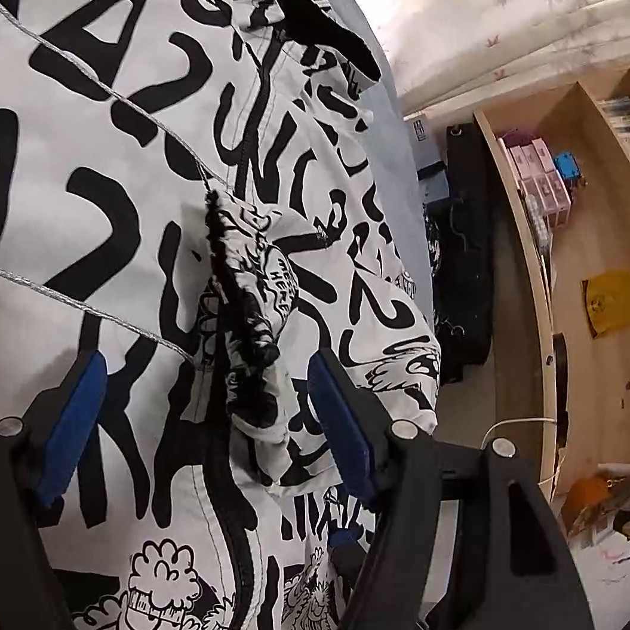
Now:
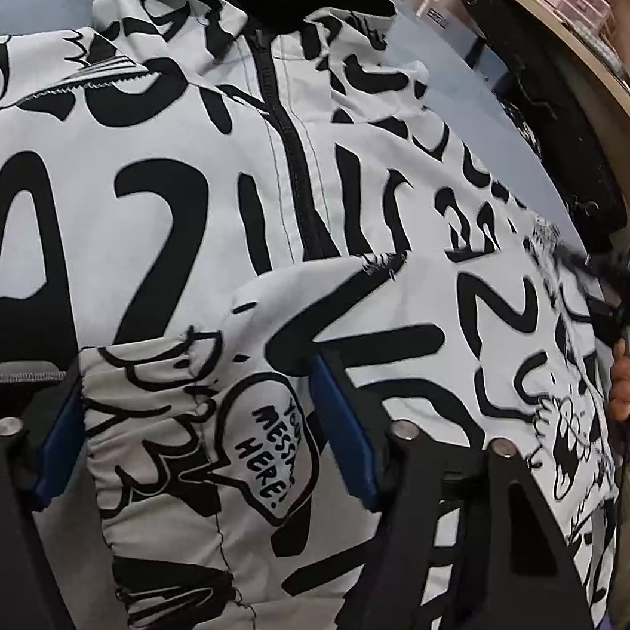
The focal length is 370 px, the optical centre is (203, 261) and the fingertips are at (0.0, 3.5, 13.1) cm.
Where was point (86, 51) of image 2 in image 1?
out of view
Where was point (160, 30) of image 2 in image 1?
out of view
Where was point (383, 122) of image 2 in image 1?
[324, 125]
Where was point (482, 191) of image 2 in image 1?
[370, 218]
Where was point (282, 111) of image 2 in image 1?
[268, 77]
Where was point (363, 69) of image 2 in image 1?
[331, 93]
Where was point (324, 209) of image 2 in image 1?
[262, 133]
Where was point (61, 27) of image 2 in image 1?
out of view
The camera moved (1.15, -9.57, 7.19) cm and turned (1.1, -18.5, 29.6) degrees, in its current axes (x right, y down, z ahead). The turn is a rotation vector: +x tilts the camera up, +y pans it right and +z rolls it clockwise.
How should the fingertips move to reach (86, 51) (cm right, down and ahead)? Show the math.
Same point in image 1: out of view, so can't triangulate
Depth ≈ 16.5 cm
Right of the camera ≈ -6.2 cm
Down from the camera ≈ -11.1 cm
From the fingertips = (right, down, depth) - fingertips = (-6.2, -11.1, 16.5) - (0.0, 3.5, 13.1) = (-6.2, -14.6, 3.4) cm
Between the fingers? no
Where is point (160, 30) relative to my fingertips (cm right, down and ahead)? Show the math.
Same point in image 1: out of view, so can't triangulate
Depth ≈ 20.7 cm
Right of the camera ≈ -2.8 cm
Down from the camera ≈ -15.2 cm
From the fingertips = (right, down, depth) - fingertips = (-2.8, -15.2, 20.7) - (0.0, 3.5, 13.1) = (-2.8, -18.7, 7.6) cm
Between the fingers? no
